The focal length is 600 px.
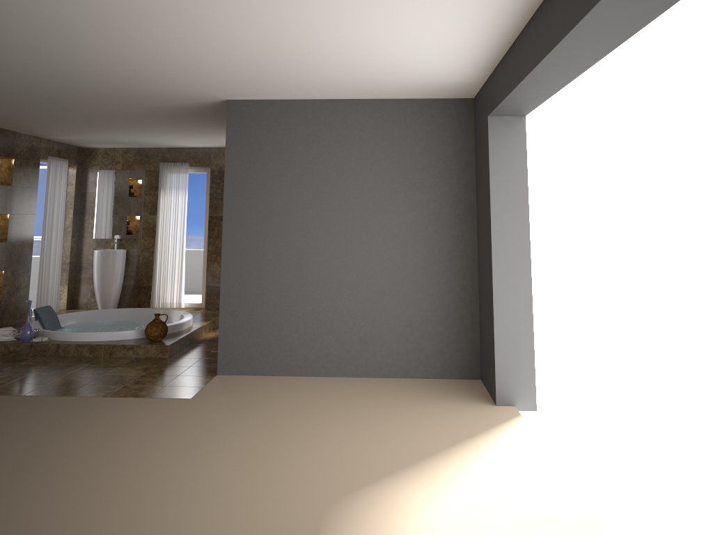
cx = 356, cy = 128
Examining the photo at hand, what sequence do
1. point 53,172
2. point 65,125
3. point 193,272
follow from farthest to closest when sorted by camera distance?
point 193,272 > point 53,172 > point 65,125

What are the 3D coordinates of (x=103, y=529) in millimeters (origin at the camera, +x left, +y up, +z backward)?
(1134, -1792, -2696)

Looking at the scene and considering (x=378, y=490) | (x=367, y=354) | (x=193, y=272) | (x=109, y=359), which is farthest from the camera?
(x=193, y=272)

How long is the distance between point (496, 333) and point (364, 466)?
1.60 meters

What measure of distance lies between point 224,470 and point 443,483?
1197mm

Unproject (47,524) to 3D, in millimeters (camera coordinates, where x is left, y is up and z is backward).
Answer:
(1402, -1796, -2732)

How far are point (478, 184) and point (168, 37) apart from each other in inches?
117

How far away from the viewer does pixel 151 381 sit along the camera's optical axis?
5.14 meters

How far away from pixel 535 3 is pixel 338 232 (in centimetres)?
304

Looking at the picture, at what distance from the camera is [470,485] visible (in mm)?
3159

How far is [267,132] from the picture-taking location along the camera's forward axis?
5.67 meters

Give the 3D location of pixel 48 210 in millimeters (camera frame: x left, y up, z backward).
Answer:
(4394, -1155, -8583)

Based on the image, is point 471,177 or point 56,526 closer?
point 56,526

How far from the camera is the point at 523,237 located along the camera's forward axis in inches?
184

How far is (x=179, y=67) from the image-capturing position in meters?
4.52

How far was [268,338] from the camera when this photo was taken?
212 inches

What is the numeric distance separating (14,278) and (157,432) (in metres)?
5.05

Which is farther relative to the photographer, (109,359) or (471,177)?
(109,359)

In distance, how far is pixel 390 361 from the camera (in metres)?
5.30

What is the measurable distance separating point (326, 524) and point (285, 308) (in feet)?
8.94

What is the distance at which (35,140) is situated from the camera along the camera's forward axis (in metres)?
8.34

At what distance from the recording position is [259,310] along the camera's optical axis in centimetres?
543

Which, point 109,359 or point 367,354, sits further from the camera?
point 109,359
